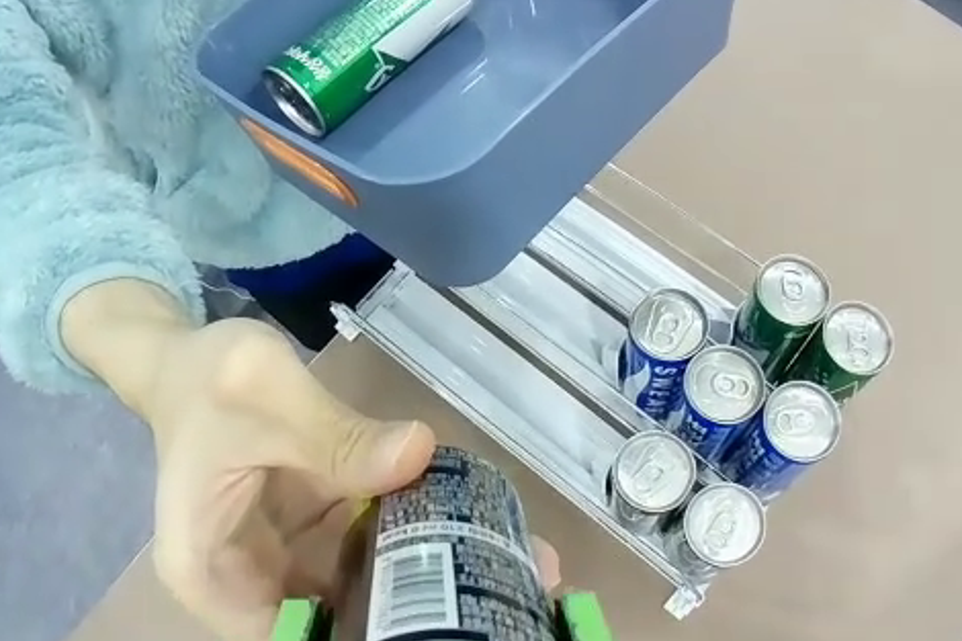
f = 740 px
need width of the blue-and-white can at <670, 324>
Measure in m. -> 0.043 m
